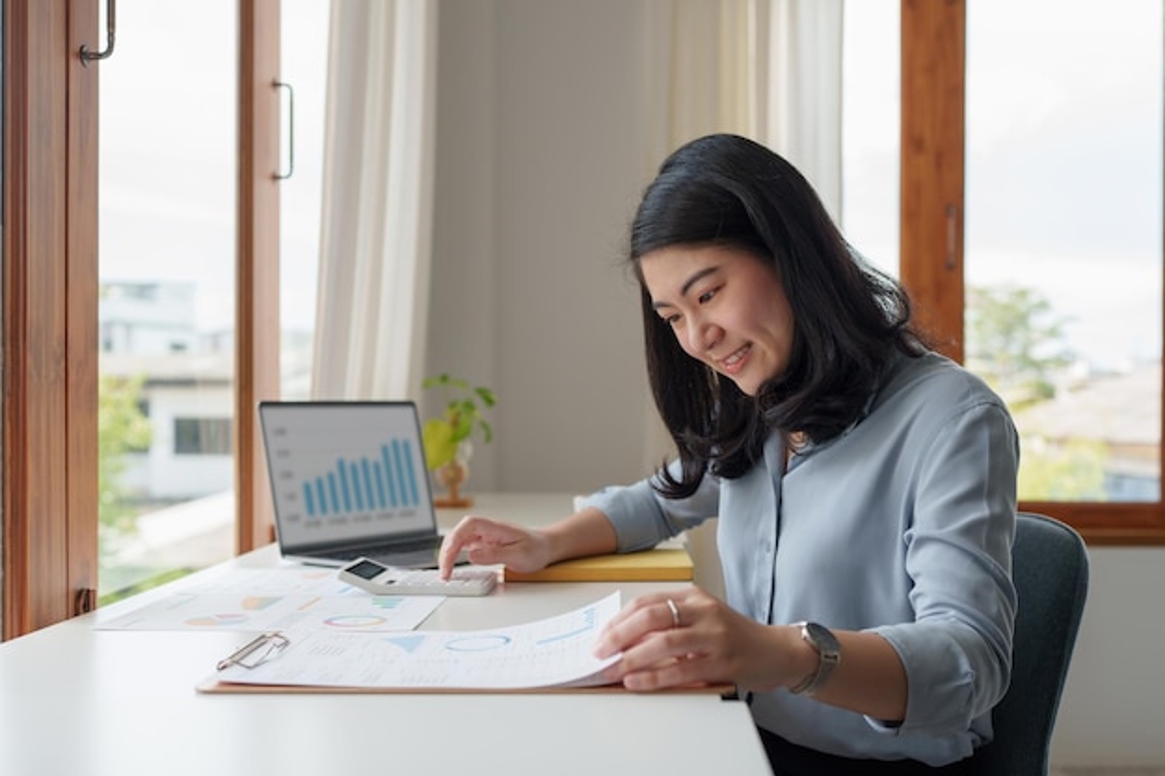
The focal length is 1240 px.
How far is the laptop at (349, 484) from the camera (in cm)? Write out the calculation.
Opposite edges: (269, 484), (430, 484)
Real size ≈ 25.3 cm
Apparent size = 430 − 269 = 161 px
Depth = focal length × real size / apparent size = 1240 × 25.3 / 161 = 194.9 cm
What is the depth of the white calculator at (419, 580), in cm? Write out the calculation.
Opposite edges: (338, 574), (497, 586)
Real size ≈ 20.1 cm
Apparent size = √((497 − 338)² + (586 − 574)²) = 159 px
Depth = focal length × real size / apparent size = 1240 × 20.1 / 159 = 156.8 cm
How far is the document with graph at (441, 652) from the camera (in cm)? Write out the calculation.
Opposite edges: (211, 682), (603, 631)
Real size ≈ 36.9 cm
Apparent size = √((603 − 211)² + (682 − 631)²) = 395 px
Depth = focal length × real size / apparent size = 1240 × 36.9 / 395 = 115.8 cm
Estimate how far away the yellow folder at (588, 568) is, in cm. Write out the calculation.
Opposite edges: (505, 569), (694, 565)
Real size ≈ 25.6 cm
Apparent size = √((694 − 505)² + (569 − 565)²) = 189 px
Depth = focal length × real size / apparent size = 1240 × 25.6 / 189 = 168.0 cm
